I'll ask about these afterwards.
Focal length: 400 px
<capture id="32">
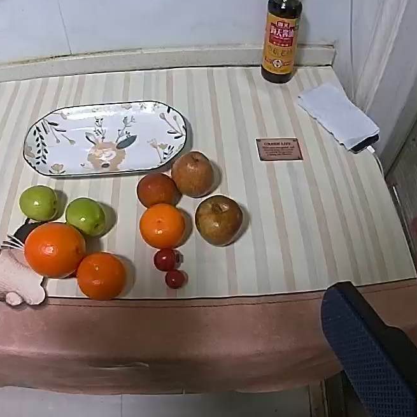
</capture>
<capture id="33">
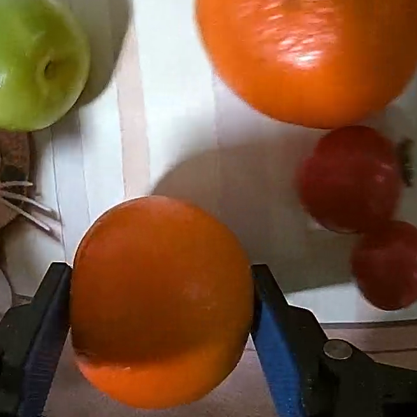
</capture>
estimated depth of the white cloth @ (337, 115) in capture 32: 65cm
